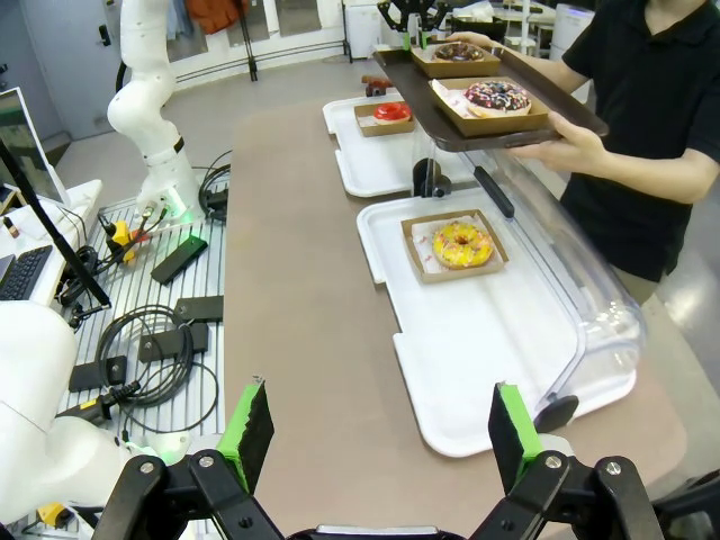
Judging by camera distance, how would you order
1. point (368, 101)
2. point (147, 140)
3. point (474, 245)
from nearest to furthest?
point (474, 245) < point (147, 140) < point (368, 101)

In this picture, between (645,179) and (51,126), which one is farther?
(51,126)

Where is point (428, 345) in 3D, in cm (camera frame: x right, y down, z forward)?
(9.0, 9.0, 53.8)

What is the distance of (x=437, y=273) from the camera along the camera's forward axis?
1.982ft

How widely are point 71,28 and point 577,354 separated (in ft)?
14.358

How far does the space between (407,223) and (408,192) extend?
124mm

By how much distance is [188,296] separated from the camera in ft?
2.770

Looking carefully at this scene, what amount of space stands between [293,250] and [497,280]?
345mm

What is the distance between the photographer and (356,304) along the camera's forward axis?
60.6 centimetres

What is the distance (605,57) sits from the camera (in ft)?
1.892

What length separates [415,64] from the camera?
70.8cm

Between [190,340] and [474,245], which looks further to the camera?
[190,340]

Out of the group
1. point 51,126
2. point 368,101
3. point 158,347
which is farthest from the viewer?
point 51,126

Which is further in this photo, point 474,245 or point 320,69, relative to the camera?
point 320,69

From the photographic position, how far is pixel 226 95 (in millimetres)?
3461

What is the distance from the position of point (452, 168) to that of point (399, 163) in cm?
11.4

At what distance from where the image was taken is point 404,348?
1.701 feet

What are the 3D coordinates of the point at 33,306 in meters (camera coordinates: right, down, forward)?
(-0.340, 0.029, 0.324)

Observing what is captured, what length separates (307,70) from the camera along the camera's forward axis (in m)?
3.675

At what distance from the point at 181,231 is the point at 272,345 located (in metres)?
0.591

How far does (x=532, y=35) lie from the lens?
3.048 meters

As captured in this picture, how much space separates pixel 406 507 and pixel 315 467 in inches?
4.61

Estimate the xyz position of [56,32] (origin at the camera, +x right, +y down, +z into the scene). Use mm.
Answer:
(-2864, -2319, 2516)
